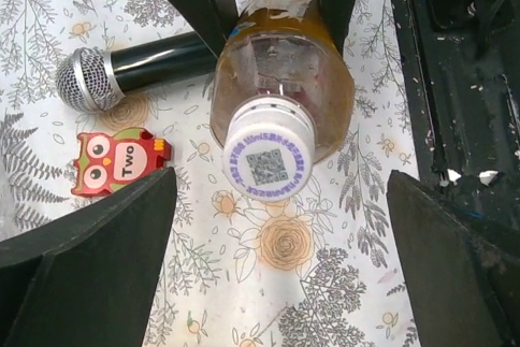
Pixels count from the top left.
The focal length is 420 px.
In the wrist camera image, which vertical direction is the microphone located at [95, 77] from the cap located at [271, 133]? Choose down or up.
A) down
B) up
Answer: B
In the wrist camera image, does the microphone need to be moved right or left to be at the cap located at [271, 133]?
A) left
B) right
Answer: B
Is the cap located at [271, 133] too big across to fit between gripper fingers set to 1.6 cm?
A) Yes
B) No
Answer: A
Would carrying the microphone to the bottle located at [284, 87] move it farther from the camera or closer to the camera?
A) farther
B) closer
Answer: B
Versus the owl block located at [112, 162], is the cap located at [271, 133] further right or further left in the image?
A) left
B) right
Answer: B
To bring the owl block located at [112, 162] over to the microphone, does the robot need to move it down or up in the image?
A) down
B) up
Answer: B
